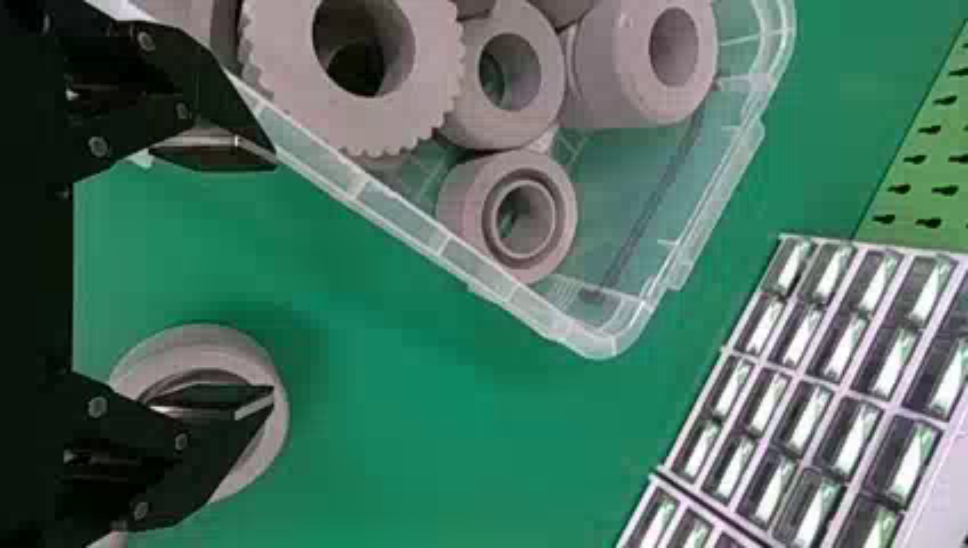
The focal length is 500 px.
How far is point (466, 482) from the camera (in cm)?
44.5
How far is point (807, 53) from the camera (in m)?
0.57
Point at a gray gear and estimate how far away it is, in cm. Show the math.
Location: (377, 124)
Opposite edges: (247, 77), (460, 77)
Size in the image = 460 - 247 = 213 px
Real size ≈ 10.1 cm
Distance from the camera = focal length × real size / size in the image = 500 × 10.1 / 213 = 23.7 cm
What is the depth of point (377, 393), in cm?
38.5
